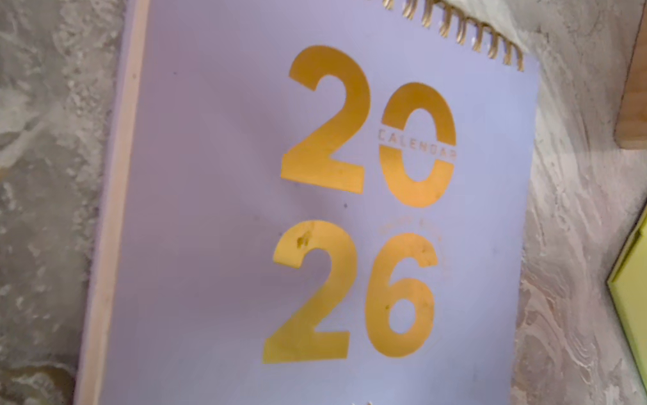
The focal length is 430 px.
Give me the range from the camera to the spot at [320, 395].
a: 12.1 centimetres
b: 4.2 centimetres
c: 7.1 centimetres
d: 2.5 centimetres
a
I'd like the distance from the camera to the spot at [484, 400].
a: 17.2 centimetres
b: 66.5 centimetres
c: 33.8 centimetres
a
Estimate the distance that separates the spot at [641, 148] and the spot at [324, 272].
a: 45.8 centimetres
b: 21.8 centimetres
b
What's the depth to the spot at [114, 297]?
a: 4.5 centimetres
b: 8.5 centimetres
b
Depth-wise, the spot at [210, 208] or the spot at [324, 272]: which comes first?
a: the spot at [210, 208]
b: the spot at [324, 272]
a
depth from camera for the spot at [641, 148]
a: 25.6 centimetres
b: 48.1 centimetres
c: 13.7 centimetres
a
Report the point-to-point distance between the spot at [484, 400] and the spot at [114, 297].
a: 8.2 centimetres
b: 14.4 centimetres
b
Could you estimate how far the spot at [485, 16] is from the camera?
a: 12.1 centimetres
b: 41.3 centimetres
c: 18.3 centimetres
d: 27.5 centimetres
c
